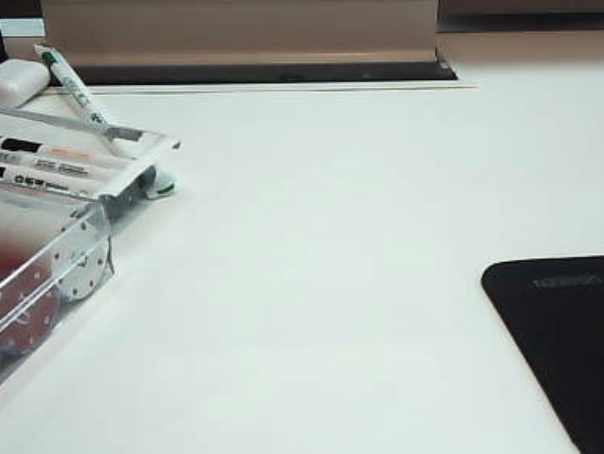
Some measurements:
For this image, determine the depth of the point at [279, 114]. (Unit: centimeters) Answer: 56.6 cm
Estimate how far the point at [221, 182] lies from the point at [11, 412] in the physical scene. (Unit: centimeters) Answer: 21.2 cm
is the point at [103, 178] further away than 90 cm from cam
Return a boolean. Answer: false
